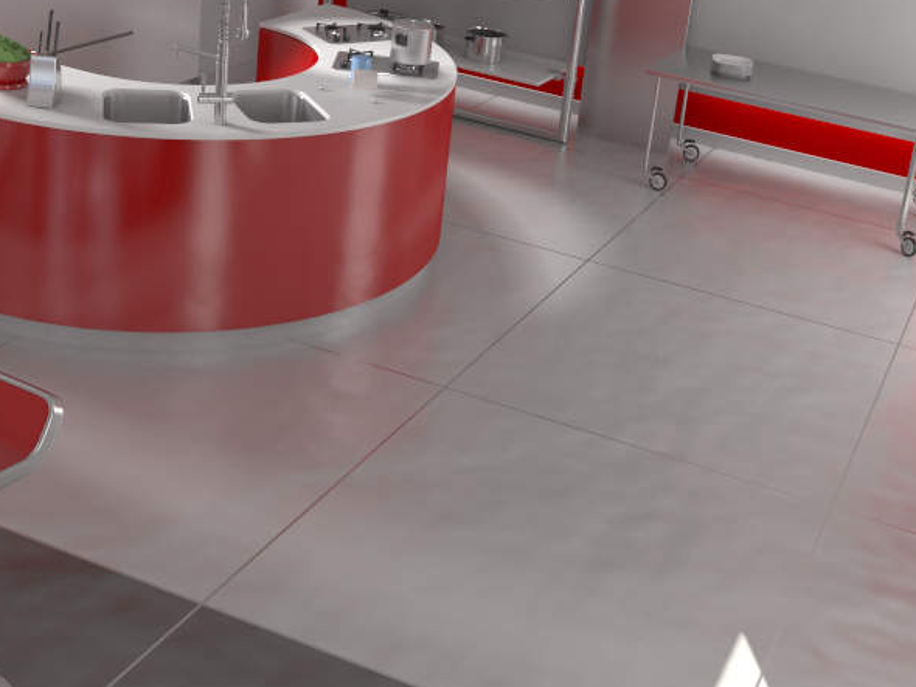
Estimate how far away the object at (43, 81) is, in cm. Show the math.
Opposite edges: (47, 55), (42, 108)
Real size ≈ 19.1 cm
Size in the image = sqrt((47 - 42)^2 + (108 - 55)^2) = 53 px
Focal length ≈ 1380 px
Depth = focal length * real size / size in the image = 1380 * 19.1 / 53 = 497.3 cm
